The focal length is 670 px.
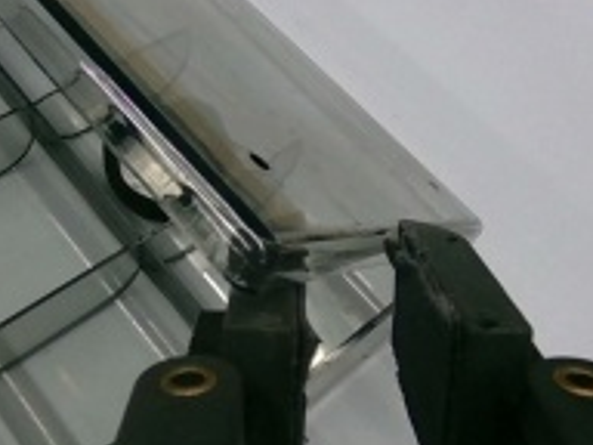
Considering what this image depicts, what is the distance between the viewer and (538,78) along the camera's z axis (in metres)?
0.29

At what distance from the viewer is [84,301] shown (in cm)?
18.9

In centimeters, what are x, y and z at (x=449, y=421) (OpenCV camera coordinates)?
(1.8, 2.3, 7.8)

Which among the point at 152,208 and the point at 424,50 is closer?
the point at 152,208

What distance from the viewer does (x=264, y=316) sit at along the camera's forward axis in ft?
0.27

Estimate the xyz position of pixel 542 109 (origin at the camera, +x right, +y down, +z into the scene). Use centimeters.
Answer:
(10.1, -4.6, 27.7)

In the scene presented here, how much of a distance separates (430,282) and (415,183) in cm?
10.6

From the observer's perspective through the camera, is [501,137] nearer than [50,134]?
No

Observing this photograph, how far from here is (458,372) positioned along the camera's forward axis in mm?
76

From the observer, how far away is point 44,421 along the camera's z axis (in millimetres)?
181

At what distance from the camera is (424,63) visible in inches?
10.99

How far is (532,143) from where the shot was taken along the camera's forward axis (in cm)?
26.6

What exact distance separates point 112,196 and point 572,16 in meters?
0.23

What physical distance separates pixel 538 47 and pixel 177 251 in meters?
0.19

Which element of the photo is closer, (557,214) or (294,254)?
(294,254)

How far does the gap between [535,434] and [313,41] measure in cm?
22.9

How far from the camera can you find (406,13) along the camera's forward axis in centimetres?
29.3

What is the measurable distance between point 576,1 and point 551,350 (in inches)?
7.18

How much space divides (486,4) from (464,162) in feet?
0.31

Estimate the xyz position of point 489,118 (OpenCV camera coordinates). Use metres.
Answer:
(0.077, -0.041, 0.269)

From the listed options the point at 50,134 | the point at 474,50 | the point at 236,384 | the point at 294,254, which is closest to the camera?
the point at 236,384

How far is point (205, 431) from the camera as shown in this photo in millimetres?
63

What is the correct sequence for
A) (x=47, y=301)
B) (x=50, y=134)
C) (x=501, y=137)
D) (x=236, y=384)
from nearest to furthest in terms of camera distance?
1. (x=236, y=384)
2. (x=47, y=301)
3. (x=50, y=134)
4. (x=501, y=137)
